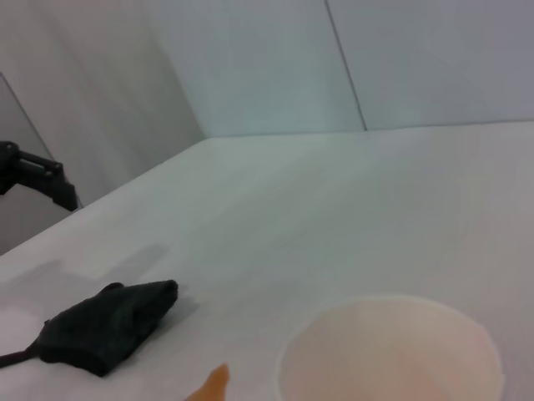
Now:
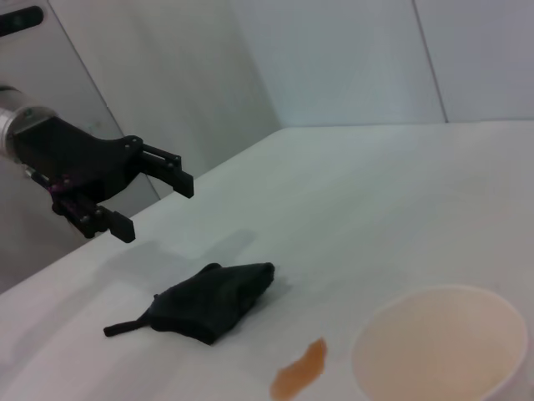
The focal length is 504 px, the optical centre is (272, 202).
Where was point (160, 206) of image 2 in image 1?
[69, 222]
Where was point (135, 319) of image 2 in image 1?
[24, 349]
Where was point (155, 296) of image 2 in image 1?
[46, 322]
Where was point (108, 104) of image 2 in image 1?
[27, 115]
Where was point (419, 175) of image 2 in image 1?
[336, 183]
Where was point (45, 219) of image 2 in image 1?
out of view
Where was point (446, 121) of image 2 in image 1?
[365, 129]
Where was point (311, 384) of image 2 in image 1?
out of view
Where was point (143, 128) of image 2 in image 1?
[66, 139]
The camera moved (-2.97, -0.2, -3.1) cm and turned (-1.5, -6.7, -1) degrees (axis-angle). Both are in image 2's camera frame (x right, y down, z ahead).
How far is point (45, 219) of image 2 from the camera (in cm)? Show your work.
Match in image 1: out of view, so can't triangulate
Depth by eye ~ 200.7 cm
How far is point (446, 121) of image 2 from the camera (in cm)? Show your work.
Match in image 1: (365, 129)
Lens distortion: small
Corrected for the turn = (365, 129) rotated by (1.5, 6.7, 1) degrees = (430, 115)
Disparity in x = 430 - 446 = -16 px
Pixels from centre = 430 - 272 = 158 px
Depth = (focal length * move right - pixels from centre * move ahead) / disparity = (504 * (-2.97) - 158 * (-3.1)) / (-16) = (-1496.88 - (-489.8)) / (-16) = -1007.08 / (-16) = 62.9 cm
